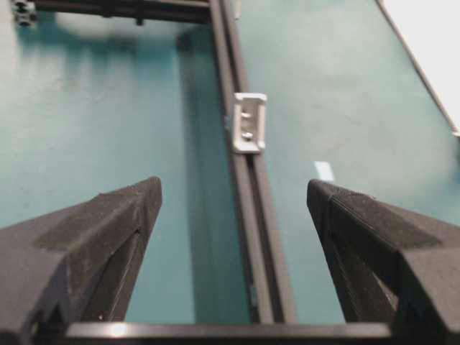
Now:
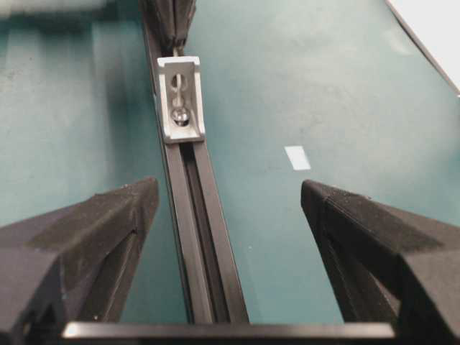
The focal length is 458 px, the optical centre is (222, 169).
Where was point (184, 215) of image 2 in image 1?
[248, 203]
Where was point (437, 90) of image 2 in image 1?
[438, 127]
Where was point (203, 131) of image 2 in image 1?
[263, 147]
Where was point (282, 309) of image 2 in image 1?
[307, 276]
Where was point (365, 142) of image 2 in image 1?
[377, 163]
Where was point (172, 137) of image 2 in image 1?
[240, 149]
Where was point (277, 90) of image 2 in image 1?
[312, 117]
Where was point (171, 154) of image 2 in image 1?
[238, 161]
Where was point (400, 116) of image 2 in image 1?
[406, 146]
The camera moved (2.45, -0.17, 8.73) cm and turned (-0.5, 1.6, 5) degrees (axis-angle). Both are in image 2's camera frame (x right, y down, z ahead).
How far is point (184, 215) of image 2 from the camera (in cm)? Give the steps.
Match in image 1: (248, 203)
Lens distortion: small
Without the rotation = (248, 203) rotated by (0.5, -1.6, -5) degrees = (238, 197)
Parallax in x = 238 - 184 = 54 px
Pixels from centre = 238 - 222 = 16 px
Depth = (focal length · move right - pixels from centre · move ahead) / parallax = (458 · 2.45 - 16 · 8.73) / 54 = (1122.1 - 139.68) / 54 = 982.42 / 54 = 18.2 cm
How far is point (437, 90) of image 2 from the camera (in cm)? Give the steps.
Match in image 1: (438, 127)
Lens distortion: small
Without the rotation = (438, 127) rotated by (0.5, -1.6, -5) degrees = (418, 106)
Parallax in x = 418 - 437 = -19 px
Pixels from centre = 418 - 222 = 196 px
Depth = (focal length · move right - pixels from centre · move ahead) / parallax = (458 · 2.45 - 196 · 8.73) / (-19) = (1122.1 - 1711.08) / (-19) = -588.98 / (-19) = 31.0 cm
